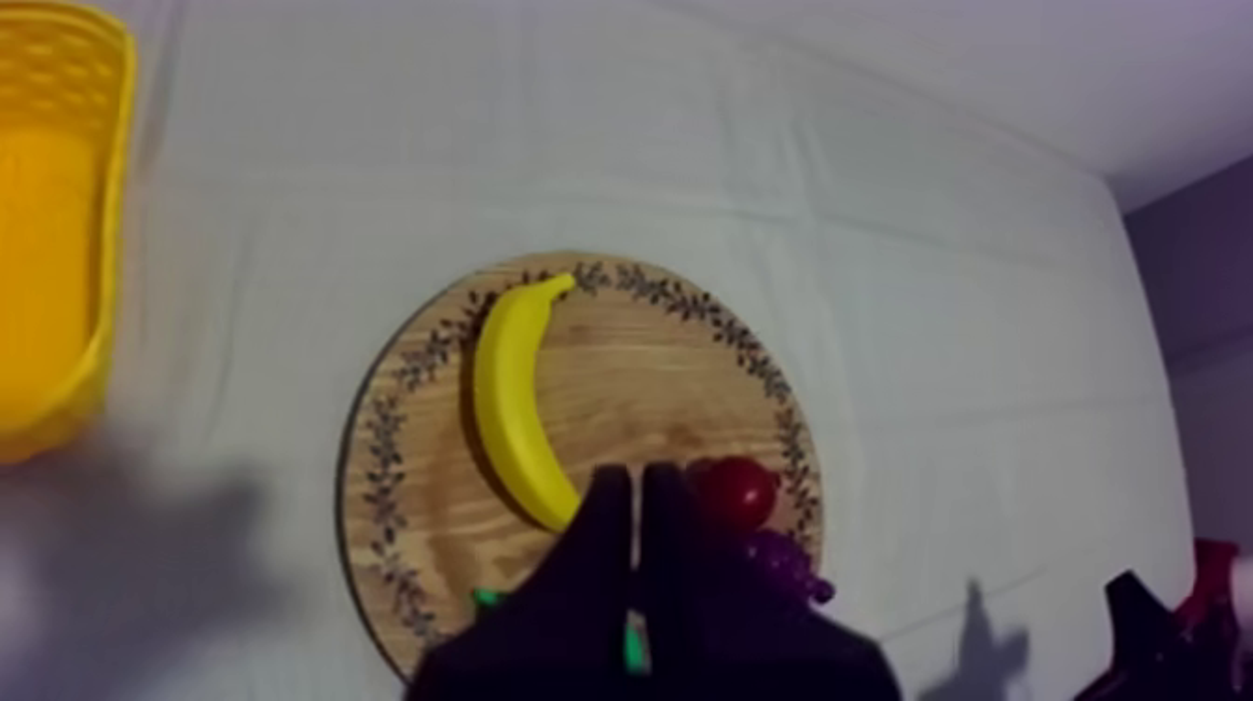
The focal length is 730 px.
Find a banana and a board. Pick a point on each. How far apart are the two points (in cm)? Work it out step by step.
Banana: at (511, 396), depth: about 38.8 cm
Board: at (634, 357), depth: about 47.4 cm
Gap across the image: about 7.1 cm
Depth gap = 47.4 - 38.8 = 8.6 cm
Total distance = sqrt(gap across the image^2 + depth gap^2) = sqrt(7.1^2 + 8.6^2) = 11.2 cm
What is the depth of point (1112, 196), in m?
1.002
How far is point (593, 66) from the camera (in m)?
0.536
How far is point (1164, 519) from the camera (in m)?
0.797
